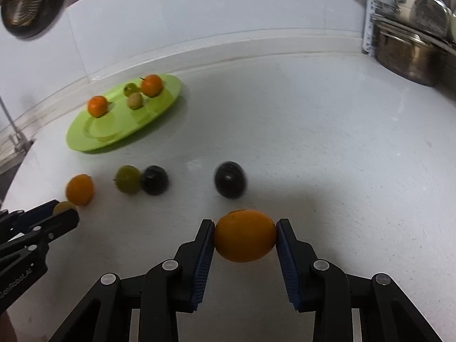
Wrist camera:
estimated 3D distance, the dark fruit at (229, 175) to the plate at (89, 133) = 27 cm
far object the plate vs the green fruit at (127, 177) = the plate
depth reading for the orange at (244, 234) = 10 cm
